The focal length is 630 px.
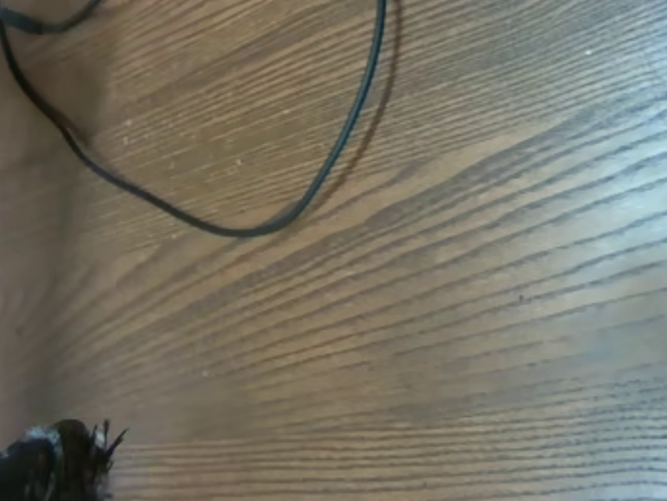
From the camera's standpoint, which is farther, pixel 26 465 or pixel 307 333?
pixel 307 333

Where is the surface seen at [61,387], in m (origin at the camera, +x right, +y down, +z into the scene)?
(-0.190, 0.096, 0.479)

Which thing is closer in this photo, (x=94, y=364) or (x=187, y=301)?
(x=187, y=301)

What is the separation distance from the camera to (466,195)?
0.274 m

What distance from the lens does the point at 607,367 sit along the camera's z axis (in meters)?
0.242

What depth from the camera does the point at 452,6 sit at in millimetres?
270

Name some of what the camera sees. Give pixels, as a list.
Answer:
- cable (359, 94)

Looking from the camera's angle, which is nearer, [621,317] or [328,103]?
[621,317]

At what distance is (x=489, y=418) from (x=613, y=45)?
166 mm

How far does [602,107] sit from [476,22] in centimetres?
6.8

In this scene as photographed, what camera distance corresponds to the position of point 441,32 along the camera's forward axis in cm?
27.5

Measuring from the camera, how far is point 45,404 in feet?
1.621

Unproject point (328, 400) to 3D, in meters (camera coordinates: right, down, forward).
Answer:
(-0.001, 0.077, 0.332)

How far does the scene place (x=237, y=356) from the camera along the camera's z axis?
0.370m

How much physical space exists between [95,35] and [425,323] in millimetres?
292

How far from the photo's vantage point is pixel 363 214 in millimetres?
309

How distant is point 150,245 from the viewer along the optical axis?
40.7cm

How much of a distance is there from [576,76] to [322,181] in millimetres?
136
